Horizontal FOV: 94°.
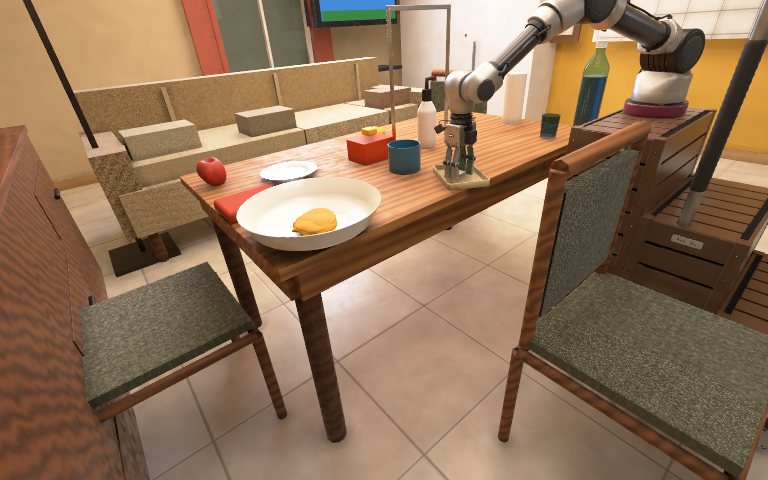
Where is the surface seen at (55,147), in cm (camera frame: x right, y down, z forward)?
(-312.4, -88.0, 341.0)

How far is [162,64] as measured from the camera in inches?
145.79

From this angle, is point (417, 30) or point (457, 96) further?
point (417, 30)

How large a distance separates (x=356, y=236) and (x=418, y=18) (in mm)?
4813

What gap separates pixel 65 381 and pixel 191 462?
568 mm

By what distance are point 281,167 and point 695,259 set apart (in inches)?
52.75

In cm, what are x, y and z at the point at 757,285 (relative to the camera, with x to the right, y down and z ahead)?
(117.7, 14.3, 113.0)

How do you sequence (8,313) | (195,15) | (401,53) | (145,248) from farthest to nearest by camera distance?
1. (401,53)
2. (195,15)
3. (145,248)
4. (8,313)

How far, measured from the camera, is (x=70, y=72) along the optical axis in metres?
3.295

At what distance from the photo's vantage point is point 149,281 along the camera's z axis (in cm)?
206.2

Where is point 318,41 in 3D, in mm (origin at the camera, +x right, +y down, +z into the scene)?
(-821, -2487, 4493)

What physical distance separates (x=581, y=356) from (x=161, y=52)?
14.748 ft

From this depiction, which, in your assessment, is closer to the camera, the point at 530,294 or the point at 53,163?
the point at 530,294

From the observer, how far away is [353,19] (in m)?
4.221

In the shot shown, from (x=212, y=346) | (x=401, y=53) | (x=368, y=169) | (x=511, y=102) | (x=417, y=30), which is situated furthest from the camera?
(x=401, y=53)

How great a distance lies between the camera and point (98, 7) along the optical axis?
3.261m

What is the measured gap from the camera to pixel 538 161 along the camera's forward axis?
1.287 metres

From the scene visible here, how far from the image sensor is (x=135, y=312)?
1117 millimetres

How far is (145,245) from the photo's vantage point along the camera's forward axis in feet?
7.803

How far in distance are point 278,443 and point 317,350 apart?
47.0 cm

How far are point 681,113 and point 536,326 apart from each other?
87.3cm

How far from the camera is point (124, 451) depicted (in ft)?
3.052

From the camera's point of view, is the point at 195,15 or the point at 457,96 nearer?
the point at 457,96
